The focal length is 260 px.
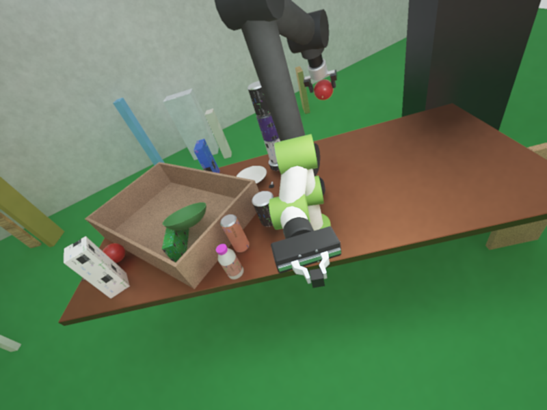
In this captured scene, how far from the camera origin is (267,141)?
1.09 metres

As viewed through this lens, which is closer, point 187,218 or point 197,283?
point 197,283

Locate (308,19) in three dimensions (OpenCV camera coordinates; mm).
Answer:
(103, -555, 788)

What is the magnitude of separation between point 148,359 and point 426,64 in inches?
82.87

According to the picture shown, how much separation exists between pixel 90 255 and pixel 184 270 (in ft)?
0.93

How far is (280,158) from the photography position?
1.969ft

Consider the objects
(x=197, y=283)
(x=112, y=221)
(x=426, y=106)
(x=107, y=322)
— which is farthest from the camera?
(x=107, y=322)

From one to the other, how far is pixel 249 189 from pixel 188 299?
42.88 inches

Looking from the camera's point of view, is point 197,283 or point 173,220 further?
point 173,220

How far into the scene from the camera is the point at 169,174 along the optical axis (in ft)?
4.24

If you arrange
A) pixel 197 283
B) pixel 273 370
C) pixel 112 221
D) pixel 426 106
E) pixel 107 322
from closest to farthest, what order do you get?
pixel 197 283 → pixel 112 221 → pixel 273 370 → pixel 426 106 → pixel 107 322

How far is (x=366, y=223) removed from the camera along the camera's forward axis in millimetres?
831

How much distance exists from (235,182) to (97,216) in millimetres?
606

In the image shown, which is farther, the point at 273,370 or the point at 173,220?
the point at 273,370

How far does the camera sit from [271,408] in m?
1.15

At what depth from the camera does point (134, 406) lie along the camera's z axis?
4.263ft

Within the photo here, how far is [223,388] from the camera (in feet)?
4.12

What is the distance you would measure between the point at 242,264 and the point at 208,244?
0.12 meters

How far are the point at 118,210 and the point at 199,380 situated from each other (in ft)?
3.01

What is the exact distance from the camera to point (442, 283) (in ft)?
4.42

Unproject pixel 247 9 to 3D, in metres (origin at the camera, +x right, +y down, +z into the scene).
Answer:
(-0.054, -0.412, 0.555)

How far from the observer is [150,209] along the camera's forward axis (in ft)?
3.97

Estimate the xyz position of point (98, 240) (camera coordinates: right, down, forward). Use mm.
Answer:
(-1604, 328, 2409)
